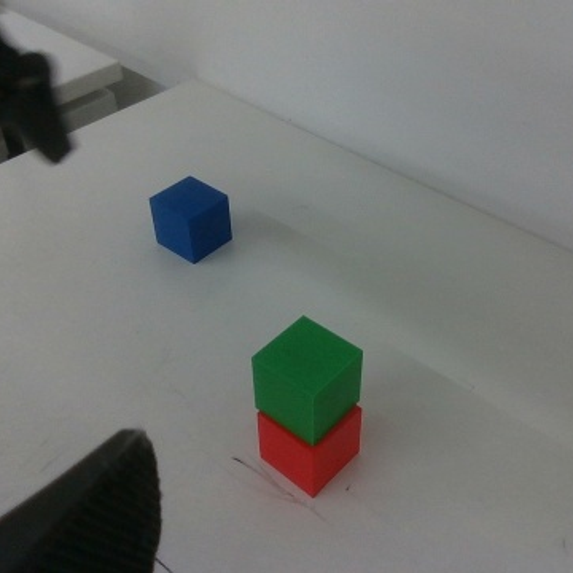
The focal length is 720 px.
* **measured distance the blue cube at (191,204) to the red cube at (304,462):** 27.6 cm.
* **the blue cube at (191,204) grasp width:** 7.6 cm.
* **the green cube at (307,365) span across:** 6.9 cm.
